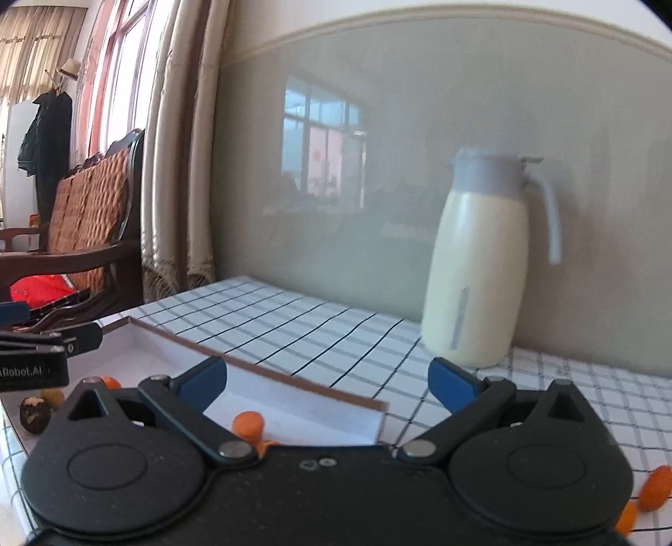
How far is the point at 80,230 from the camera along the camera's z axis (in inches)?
37.08

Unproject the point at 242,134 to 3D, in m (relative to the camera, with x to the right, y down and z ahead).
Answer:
(-0.203, -0.354, 0.643)

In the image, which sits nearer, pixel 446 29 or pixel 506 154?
pixel 506 154

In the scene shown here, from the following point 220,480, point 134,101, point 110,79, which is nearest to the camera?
point 220,480

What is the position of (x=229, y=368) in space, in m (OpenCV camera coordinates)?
(-0.099, 0.080, 0.290)

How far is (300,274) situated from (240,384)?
363 mm

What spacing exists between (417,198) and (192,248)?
50.6cm

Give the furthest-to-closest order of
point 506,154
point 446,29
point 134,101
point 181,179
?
1. point 134,101
2. point 181,179
3. point 446,29
4. point 506,154

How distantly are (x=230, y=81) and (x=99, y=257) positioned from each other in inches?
21.70

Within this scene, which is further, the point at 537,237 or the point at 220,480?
the point at 537,237

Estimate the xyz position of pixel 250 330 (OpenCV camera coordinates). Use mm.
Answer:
(-117, 63, 450)

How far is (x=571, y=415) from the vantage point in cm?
6.6

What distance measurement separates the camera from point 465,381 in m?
0.100

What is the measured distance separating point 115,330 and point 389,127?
51.1cm

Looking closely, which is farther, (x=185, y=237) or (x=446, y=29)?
(x=185, y=237)

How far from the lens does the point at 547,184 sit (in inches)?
11.43

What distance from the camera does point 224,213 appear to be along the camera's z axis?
0.719 m

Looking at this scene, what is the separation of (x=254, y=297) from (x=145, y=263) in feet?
1.127

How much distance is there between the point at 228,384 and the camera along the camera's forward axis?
0.974 feet

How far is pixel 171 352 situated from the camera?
0.321 metres

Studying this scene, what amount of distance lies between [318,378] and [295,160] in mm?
428

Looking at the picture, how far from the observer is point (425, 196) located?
1.534 ft

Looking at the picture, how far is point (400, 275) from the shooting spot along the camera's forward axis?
518 mm
